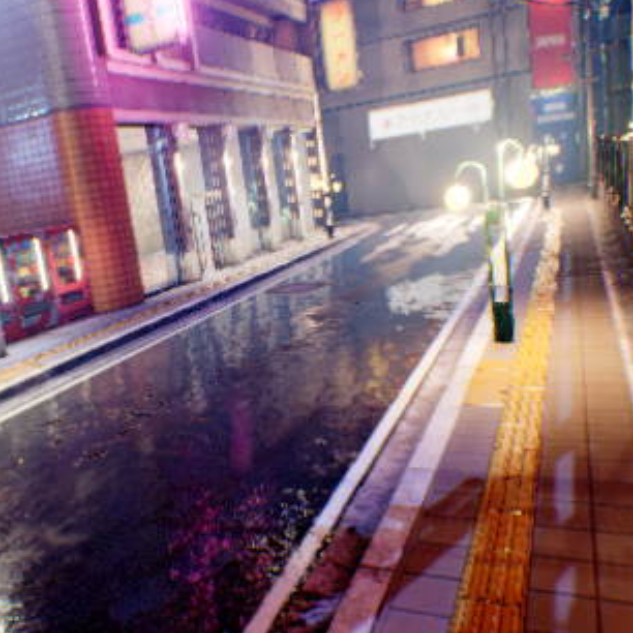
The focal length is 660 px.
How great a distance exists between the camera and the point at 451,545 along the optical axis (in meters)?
4.28

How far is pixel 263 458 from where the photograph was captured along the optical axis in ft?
20.9

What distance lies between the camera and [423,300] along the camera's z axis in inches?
503

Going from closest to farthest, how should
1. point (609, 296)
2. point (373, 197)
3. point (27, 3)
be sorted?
1. point (609, 296)
2. point (27, 3)
3. point (373, 197)

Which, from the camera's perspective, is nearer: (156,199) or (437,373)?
(437,373)

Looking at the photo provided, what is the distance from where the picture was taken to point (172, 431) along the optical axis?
24.0 feet

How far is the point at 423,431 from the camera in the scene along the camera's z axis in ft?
21.7

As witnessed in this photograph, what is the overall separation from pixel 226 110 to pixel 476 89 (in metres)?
19.2

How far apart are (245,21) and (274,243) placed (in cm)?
859

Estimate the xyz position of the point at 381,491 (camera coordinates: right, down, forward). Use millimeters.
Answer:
(486, 1411, 5469)

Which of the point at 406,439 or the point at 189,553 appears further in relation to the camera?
the point at 406,439

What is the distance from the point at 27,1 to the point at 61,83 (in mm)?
1811

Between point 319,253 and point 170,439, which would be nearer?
point 170,439

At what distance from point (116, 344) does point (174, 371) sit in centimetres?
244

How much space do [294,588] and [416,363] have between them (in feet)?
16.3

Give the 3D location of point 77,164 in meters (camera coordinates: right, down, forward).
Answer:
(-5.31, -3.36, 13.99)

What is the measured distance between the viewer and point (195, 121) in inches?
716

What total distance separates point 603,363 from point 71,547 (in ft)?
18.5

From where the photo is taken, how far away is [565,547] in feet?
13.7

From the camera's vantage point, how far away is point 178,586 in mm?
4391

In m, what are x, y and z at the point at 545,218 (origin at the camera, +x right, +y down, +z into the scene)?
(6.94, -3.07, 21.96)

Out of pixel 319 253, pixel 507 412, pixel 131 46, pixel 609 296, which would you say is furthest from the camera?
pixel 319 253

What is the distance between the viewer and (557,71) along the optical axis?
3505 centimetres
